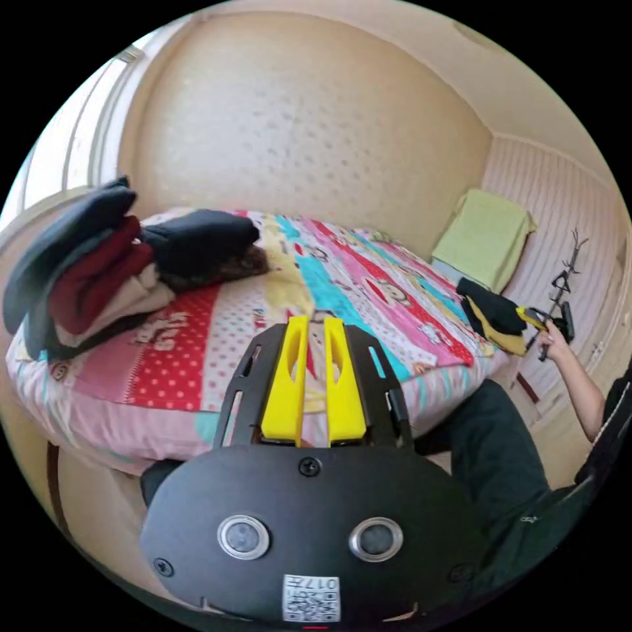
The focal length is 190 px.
What distance separates point x=274, y=307 from the camera? Roughly is fine. Answer: 0.5m.
Which is closer to the camera if you compare point x=447, y=200 and point x=426, y=314? Answer: Point x=426, y=314.
How far apart are point x=314, y=171 and point x=274, y=307 in real space, point to point? Roughly is fine. Answer: 1.8m.
Camera distance of point x=370, y=235? Roughly is fine. Answer: 1.8m.
Quick one: depth of point x=473, y=270? Roughly is fine. Answer: 1.9m.
